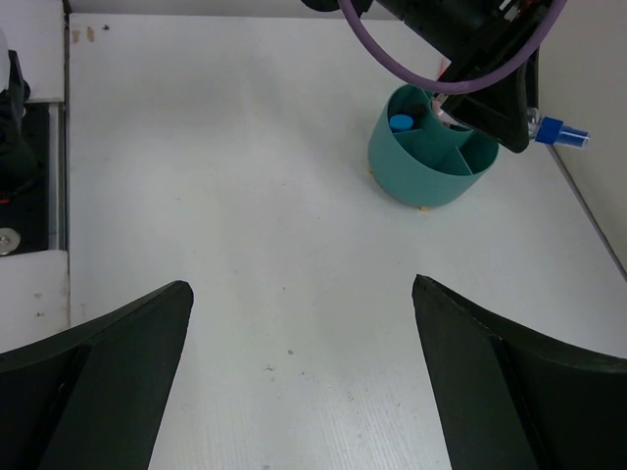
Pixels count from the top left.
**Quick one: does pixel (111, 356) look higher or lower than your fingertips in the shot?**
lower

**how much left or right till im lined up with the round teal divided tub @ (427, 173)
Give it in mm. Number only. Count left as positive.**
-133

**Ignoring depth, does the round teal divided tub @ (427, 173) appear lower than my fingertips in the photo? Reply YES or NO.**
NO

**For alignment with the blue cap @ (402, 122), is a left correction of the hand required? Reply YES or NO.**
NO

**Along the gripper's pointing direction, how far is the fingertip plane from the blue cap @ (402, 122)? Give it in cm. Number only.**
29.1

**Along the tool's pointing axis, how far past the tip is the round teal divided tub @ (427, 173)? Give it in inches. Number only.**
10.0

